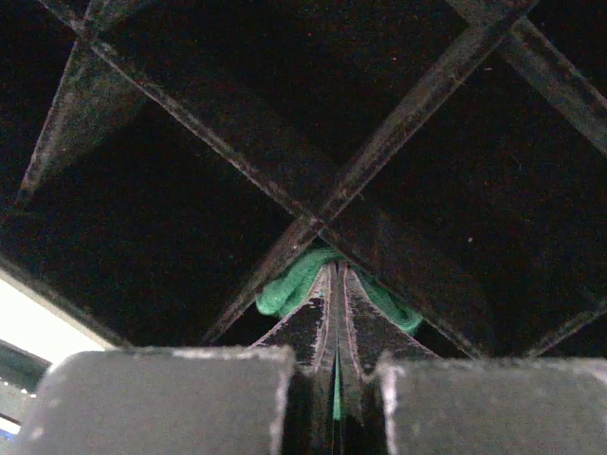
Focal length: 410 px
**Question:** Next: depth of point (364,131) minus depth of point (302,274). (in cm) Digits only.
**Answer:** 2.3

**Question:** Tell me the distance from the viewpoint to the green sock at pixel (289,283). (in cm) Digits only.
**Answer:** 14.5

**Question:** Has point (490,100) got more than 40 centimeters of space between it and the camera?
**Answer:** nope

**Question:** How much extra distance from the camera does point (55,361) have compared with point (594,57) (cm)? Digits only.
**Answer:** 15.3

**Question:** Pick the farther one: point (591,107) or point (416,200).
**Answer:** point (416,200)

